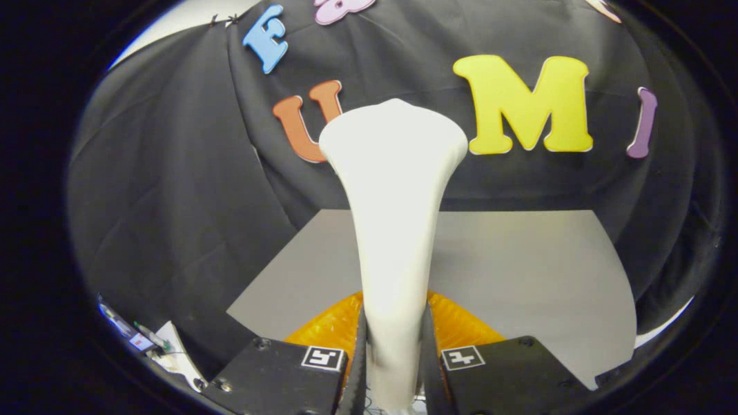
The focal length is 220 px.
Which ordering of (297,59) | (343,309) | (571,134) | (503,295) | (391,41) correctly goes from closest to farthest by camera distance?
(343,309), (503,295), (571,134), (391,41), (297,59)

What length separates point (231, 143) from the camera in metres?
0.690

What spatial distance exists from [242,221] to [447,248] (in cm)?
78.4

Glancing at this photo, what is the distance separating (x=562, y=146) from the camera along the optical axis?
37.3cm

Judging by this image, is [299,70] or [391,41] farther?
[299,70]

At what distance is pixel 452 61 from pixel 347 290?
1.937 feet

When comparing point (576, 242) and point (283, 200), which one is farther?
point (283, 200)

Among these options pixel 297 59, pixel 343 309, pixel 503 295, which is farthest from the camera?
pixel 297 59

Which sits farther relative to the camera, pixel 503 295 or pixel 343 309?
pixel 503 295

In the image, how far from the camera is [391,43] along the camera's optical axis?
421mm

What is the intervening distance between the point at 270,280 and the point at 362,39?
672mm

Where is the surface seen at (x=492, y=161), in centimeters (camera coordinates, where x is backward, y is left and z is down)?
(-51.4, -32.5, -14.2)

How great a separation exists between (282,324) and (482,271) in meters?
0.254

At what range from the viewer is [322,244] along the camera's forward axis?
0.355 meters

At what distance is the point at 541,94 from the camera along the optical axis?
327 millimetres

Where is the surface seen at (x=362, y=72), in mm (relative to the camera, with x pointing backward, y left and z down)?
(-502, 34, -423)

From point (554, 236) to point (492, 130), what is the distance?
14.35 inches

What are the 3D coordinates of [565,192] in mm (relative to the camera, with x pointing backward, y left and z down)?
(-445, -554, -47)

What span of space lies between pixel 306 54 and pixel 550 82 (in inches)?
26.91

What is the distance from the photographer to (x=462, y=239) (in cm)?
28.9

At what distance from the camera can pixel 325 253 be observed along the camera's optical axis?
333mm

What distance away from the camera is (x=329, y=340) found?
7.9 centimetres

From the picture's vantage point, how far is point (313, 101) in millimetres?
601
